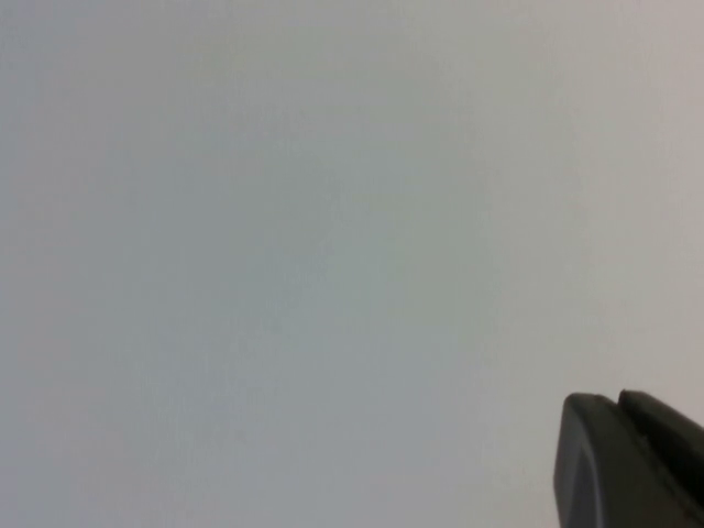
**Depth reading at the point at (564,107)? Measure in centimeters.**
48.2 cm

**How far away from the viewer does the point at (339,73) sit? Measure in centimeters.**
47.2 cm

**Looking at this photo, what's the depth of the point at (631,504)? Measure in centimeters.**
7.9 cm

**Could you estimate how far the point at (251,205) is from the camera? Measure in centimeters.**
47.9 cm

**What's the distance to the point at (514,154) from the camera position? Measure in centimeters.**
48.4 cm

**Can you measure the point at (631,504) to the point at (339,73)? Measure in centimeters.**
42.9 cm

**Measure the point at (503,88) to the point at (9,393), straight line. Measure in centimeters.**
41.5 cm

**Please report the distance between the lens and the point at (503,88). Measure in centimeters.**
47.9 cm

